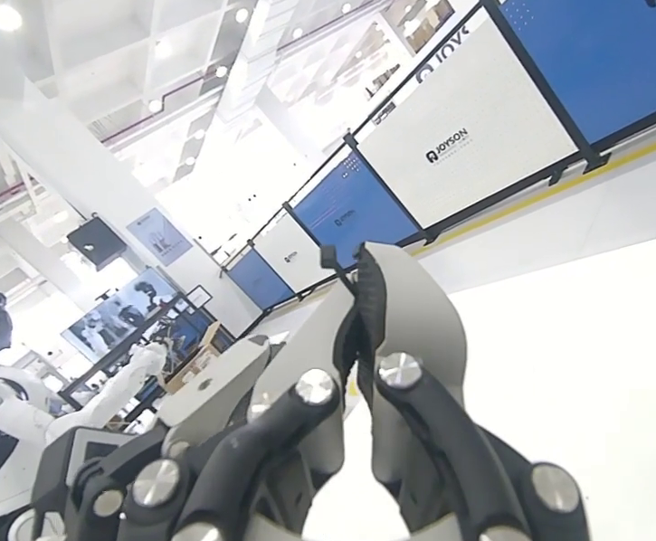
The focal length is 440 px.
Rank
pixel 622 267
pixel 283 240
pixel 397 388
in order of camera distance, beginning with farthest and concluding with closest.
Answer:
1. pixel 283 240
2. pixel 622 267
3. pixel 397 388

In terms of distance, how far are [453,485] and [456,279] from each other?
2354mm

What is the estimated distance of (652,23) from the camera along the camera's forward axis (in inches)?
64.84

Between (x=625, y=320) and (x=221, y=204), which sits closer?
(x=625, y=320)

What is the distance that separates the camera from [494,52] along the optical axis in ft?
6.870

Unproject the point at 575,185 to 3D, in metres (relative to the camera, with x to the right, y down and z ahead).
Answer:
(1.355, -0.453, 2.097)

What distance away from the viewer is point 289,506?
3.33 inches

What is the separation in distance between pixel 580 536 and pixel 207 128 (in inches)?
278.72

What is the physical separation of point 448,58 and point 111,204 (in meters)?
3.448

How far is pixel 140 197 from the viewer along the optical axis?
14.414 feet

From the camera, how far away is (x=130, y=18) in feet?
15.783

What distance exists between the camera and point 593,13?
1.748 meters

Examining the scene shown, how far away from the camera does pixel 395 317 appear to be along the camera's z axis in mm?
102

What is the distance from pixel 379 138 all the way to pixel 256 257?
7.750ft

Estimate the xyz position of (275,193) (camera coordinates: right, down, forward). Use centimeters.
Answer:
(-67.8, -111.5, 612.8)

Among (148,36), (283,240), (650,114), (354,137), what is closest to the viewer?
(650,114)

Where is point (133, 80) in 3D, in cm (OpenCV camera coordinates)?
(-232.7, -232.9, 531.0)

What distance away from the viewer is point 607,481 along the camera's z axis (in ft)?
0.860

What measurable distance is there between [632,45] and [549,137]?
1.764ft

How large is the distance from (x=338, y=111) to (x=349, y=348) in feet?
21.945

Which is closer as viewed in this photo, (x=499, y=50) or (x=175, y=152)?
(x=499, y=50)

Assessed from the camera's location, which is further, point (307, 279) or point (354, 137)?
point (307, 279)

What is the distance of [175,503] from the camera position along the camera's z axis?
71mm
